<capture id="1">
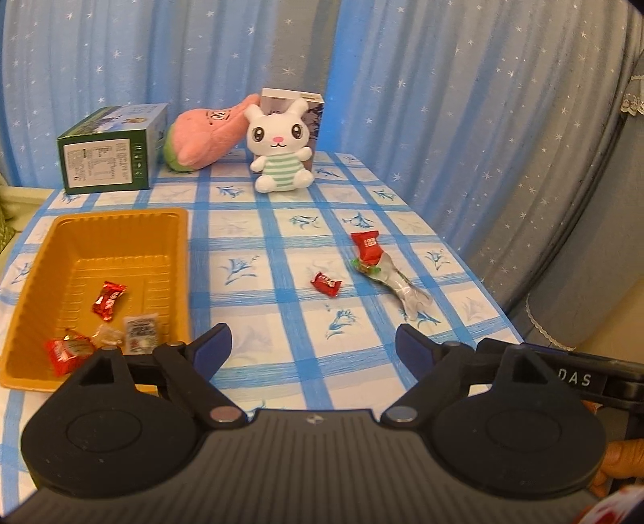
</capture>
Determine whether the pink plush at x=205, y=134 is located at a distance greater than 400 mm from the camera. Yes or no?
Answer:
yes
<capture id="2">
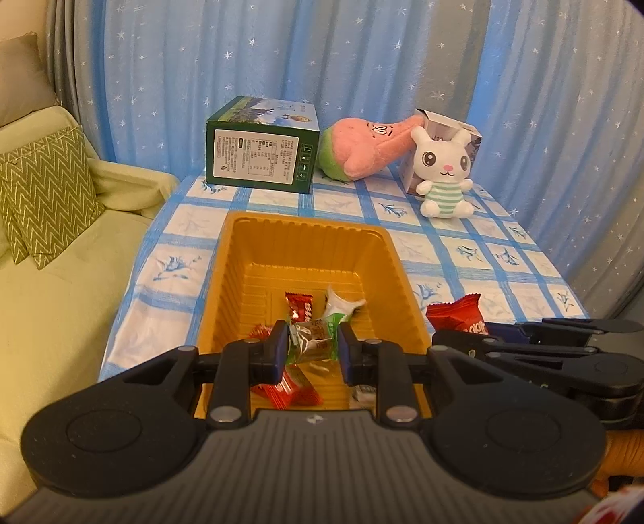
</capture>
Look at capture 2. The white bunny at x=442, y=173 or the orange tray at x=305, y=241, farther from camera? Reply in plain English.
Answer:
It's the white bunny.
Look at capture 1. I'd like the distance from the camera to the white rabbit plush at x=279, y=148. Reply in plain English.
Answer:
I'd estimate 554 mm.
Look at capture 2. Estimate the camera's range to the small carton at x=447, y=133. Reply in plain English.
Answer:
559 mm, roughly.
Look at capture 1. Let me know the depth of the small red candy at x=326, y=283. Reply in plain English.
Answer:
Around 412 mm.
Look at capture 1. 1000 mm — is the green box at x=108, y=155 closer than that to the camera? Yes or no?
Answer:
yes
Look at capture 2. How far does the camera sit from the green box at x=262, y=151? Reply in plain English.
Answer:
Roughly 514 mm from the viewpoint.
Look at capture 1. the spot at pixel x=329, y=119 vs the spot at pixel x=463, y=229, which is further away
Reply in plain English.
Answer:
The spot at pixel x=463, y=229 sits farther back.
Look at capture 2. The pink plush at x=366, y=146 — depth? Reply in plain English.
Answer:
Approximately 582 mm.
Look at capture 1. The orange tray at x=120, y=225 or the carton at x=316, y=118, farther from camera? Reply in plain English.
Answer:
I think the carton.
